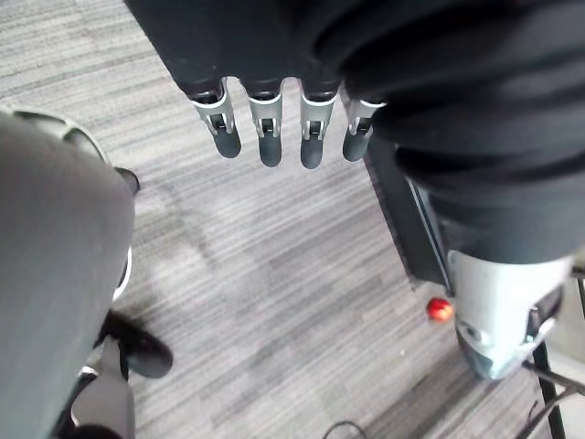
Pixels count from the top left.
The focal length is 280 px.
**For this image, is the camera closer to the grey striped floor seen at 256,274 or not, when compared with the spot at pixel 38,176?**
no

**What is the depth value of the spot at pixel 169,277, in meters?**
around 0.554 m

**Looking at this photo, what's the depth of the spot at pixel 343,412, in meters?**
around 0.698 m

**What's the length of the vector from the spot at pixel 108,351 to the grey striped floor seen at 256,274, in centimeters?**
around 28.6 cm

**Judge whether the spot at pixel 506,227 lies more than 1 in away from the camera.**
yes

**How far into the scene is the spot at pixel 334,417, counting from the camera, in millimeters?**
around 690 mm

